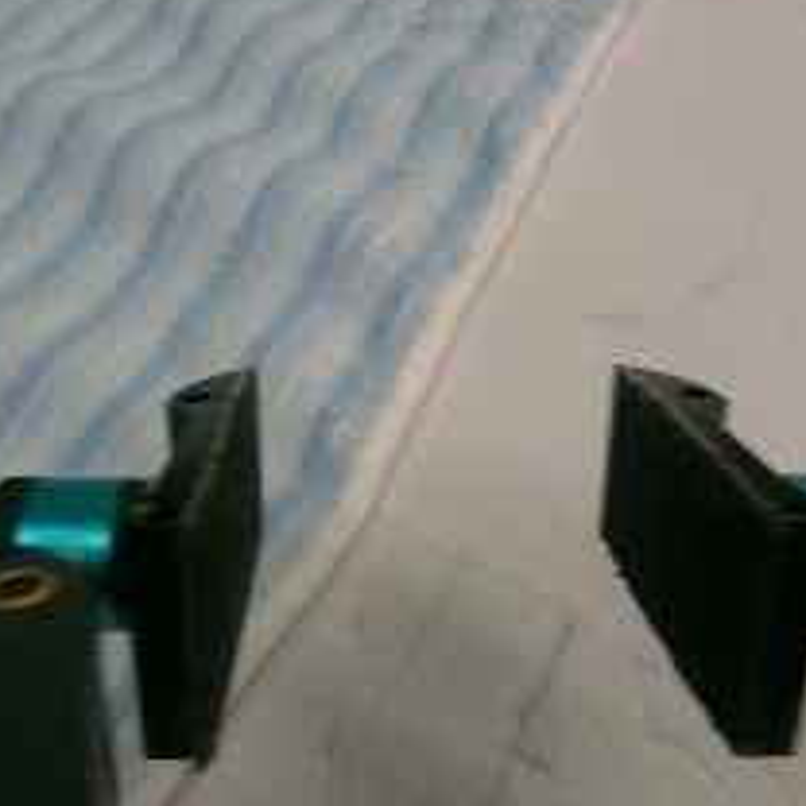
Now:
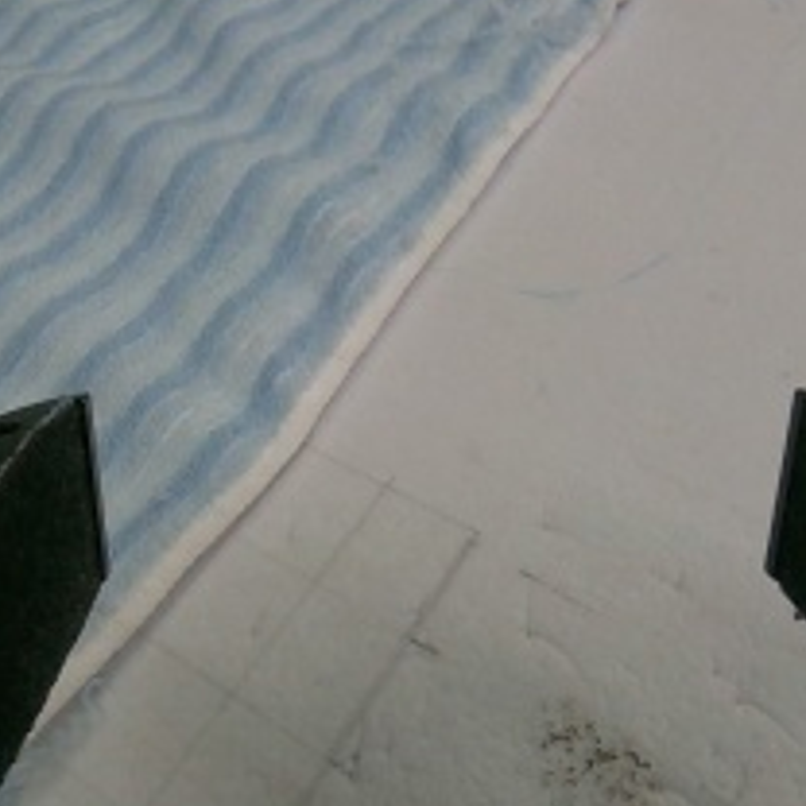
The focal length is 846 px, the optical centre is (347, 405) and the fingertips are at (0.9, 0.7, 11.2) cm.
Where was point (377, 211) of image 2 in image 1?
[416, 224]
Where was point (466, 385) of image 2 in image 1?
[544, 432]
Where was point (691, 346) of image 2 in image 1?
[781, 375]
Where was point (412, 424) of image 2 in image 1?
[489, 483]
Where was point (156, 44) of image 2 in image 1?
[129, 23]
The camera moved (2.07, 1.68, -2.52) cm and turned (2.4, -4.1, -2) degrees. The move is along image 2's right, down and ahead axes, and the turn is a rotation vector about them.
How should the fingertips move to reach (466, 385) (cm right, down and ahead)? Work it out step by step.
Same point in image 1: (544, 432)
Lens distortion: small
Without the rotation = (544, 432) rotated by (-2.4, 4.1, 2) degrees = (608, 477)
Parallax in x = 608 - 466 = 142 px
Pixels from centre = 608 - 347 = 261 px
Depth = (focal length · move right - pixels from centre · move ahead) / parallax = (846 · 2.07 - 261 · (-2.52)) / 142 = (1751.22 - (-657.72)) / 142 = 2408.94 / 142 = 17.0 cm
Right of the camera = (x - centre x) · depth / focal length = (466 - 347) · 17.0 / 846 = 2.4 cm
Down from the camera = (y - centre y) · depth / focal length = (385 - 405) · 17.0 / 846 = -0.4 cm
Offset = (right, down, depth) - fingertips = (2.4, -0.4, 17.0) - (0.9, 0.7, 11.2) = (1.5, -1.1, 5.8) cm
If I closed now, would that point be between the fingertips? no
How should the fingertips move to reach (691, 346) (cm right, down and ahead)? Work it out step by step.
Same point in image 1: (781, 375)
Lens distortion: small
Without the rotation = (781, 375) rotated by (-2.4, 4.1, 2) degrees = (861, 427)
Parallax in x = 861 - 691 = 170 px
Pixels from centre = 861 - 347 = 514 px
Depth = (focal length · move right - pixels from centre · move ahead) / parallax = (846 · 2.07 - 514 · (-2.52)) / 170 = (1751.22 - (-1295.28)) / 170 = 3046.5 / 170 = 17.9 cm
Right of the camera = (x - centre x) · depth / focal length = (691 - 347) · 17.9 / 846 = 7.3 cm
Down from the camera = (y - centre y) · depth / focal length = (346 - 405) · 17.9 / 846 = -1.2 cm
Offset = (right, down, depth) - fingertips = (7.3, -1.2, 17.9) - (0.9, 0.7, 11.2) = (6.4, -1.9, 6.7) cm
If I closed now, would that point be between the fingertips? no
